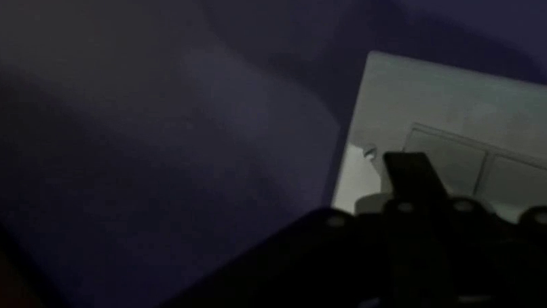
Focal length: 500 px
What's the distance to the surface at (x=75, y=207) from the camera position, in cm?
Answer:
38.7cm
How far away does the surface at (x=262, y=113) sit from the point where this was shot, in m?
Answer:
0.238m
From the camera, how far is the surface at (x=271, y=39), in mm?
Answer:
233mm
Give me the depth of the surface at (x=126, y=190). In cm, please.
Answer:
33.2cm
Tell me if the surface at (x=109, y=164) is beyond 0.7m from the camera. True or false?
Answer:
False
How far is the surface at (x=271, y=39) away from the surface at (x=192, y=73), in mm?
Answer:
64mm
